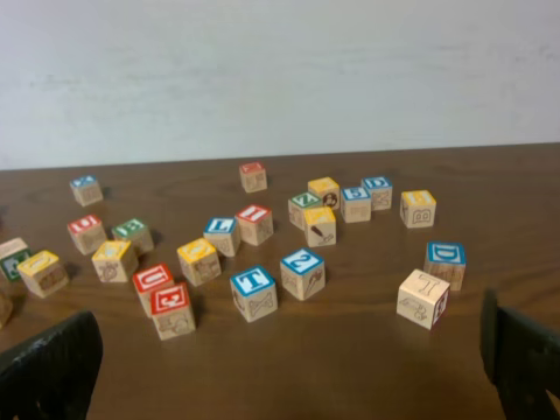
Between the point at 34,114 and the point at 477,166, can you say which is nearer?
the point at 477,166

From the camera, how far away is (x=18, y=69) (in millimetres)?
582

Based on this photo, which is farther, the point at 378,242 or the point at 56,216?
the point at 56,216

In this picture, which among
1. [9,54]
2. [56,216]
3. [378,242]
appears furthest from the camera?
[9,54]

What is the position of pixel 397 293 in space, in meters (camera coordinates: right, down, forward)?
(0.106, 0.075, 0.339)

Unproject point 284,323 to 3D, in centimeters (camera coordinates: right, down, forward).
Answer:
(0.4, 9.6, 32.0)

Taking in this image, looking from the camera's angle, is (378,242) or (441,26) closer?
(378,242)

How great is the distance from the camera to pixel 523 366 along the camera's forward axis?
8.0 cm

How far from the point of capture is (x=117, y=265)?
371 mm

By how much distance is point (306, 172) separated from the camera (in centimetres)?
56.8

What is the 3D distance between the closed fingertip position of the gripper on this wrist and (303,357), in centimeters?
21.1

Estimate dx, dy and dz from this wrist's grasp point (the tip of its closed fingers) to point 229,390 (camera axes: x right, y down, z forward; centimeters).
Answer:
(-3.8, 9.5, 17.7)

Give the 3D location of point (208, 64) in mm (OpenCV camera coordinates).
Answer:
(-106, -215, 560)

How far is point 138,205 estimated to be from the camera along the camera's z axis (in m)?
0.519

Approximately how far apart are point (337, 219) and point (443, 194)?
149mm

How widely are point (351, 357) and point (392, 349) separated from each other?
0.107 ft

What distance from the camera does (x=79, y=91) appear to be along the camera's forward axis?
593 millimetres

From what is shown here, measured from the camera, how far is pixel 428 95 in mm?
565

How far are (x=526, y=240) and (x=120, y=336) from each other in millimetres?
404

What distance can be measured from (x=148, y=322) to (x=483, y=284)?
0.302 m

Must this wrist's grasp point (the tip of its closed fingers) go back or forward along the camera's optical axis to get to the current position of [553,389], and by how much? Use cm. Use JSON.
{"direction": "back", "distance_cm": 2.3}

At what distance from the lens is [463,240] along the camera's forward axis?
394 millimetres

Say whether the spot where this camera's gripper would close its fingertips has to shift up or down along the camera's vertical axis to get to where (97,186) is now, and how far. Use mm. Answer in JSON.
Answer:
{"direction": "up", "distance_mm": 68}

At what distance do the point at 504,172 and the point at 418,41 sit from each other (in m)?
0.220

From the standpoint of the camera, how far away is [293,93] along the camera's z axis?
575 millimetres

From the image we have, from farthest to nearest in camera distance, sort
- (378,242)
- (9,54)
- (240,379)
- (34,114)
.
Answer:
(34,114) > (9,54) > (378,242) > (240,379)

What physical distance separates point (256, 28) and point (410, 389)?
1.583ft
